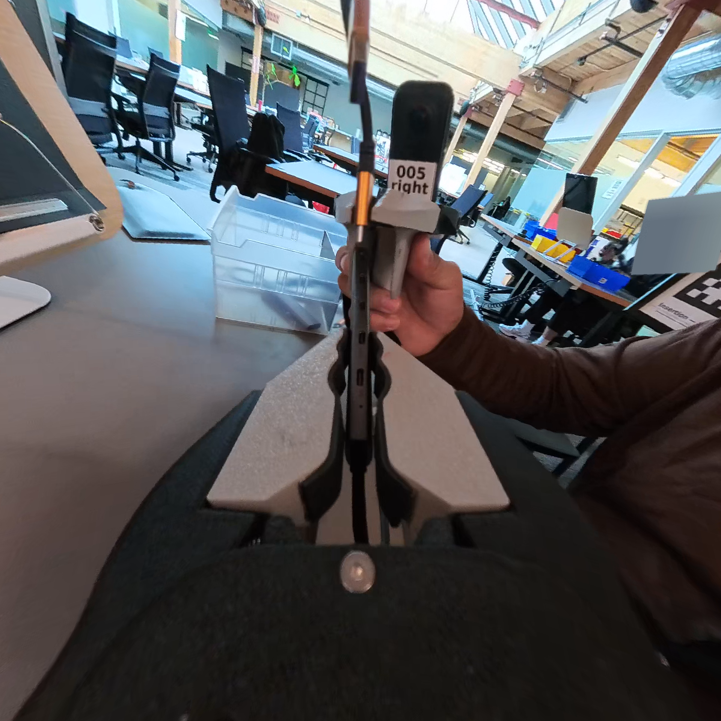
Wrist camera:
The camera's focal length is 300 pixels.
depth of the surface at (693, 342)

approximately 32.2 cm

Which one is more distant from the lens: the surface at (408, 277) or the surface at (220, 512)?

the surface at (408, 277)

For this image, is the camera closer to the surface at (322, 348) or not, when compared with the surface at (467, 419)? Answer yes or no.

no

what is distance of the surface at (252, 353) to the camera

approximately 32.1 cm

